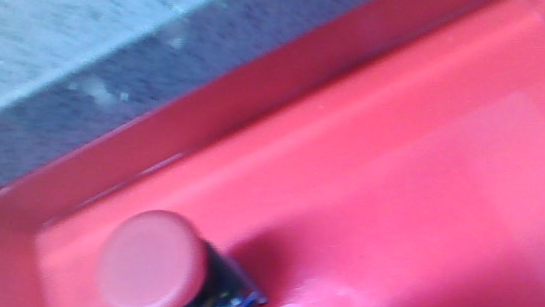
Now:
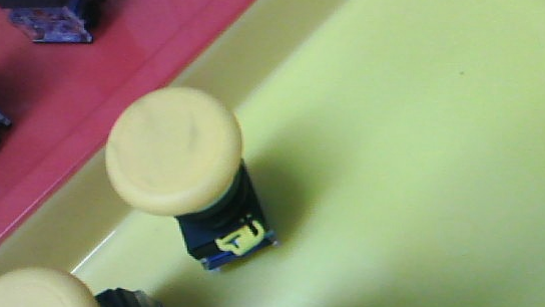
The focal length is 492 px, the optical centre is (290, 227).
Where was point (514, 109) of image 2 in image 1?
out of view
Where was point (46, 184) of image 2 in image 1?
out of view
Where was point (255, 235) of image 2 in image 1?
moved
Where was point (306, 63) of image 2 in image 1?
out of view
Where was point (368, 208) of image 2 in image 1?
out of view
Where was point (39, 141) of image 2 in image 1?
out of view
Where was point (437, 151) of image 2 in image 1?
out of view
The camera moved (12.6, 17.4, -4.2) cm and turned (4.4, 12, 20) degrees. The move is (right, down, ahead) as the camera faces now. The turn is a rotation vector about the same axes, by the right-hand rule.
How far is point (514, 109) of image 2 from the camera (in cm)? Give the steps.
Same point in image 1: out of view, so can't triangulate
Estimated depth ≈ 20.6 cm
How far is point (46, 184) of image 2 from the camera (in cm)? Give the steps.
Same point in image 1: out of view, so can't triangulate
Estimated depth ≈ 19.0 cm
